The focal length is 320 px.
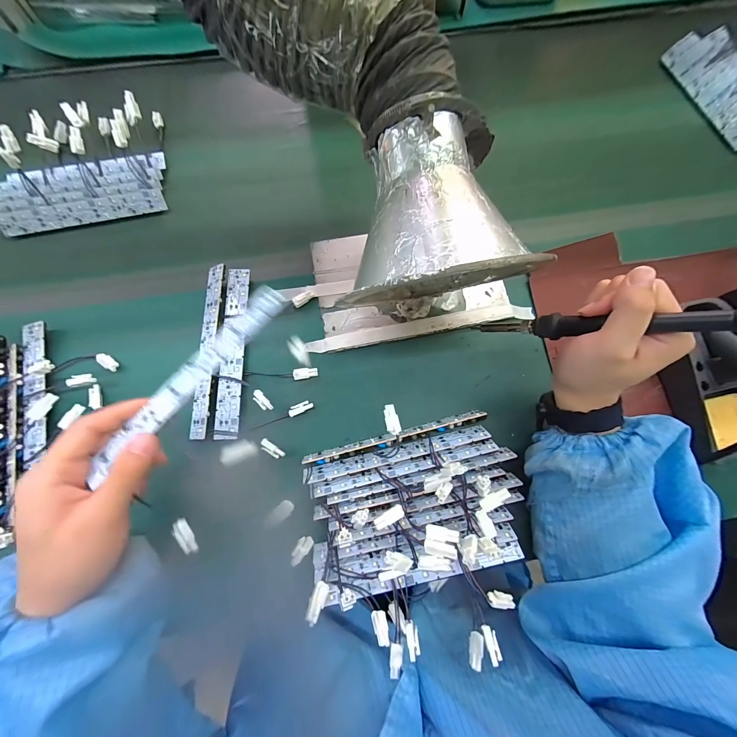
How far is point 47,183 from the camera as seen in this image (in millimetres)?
398

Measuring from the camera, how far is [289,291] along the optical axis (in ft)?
1.237

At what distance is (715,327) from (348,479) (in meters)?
0.293

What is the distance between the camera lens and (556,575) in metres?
0.298

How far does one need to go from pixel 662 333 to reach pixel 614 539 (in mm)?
170

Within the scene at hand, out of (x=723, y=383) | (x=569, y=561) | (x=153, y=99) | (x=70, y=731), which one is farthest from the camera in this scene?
(x=153, y=99)

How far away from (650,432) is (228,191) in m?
0.547

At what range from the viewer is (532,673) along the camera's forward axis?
277 millimetres

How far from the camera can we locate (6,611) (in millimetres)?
199

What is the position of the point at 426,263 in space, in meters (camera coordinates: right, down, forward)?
(0.038, -0.068, 0.207)

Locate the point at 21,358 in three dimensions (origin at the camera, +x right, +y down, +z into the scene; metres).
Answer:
(-0.365, -0.010, 0.336)

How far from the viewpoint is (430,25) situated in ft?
0.744

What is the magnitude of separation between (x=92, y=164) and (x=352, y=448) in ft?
1.562

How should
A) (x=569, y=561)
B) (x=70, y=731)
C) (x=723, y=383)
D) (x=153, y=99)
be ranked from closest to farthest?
(x=70, y=731) → (x=569, y=561) → (x=723, y=383) → (x=153, y=99)

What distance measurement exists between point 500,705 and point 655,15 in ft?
3.200

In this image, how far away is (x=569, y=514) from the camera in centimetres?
28.3

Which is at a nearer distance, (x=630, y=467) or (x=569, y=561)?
(x=630, y=467)

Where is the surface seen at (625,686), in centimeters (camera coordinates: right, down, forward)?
(18.5, 22.9, 23.0)

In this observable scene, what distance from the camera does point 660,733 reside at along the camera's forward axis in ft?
0.722

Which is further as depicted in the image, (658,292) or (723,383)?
(723,383)

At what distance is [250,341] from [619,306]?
0.332m

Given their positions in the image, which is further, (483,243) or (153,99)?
(153,99)

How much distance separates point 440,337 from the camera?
1.223 feet
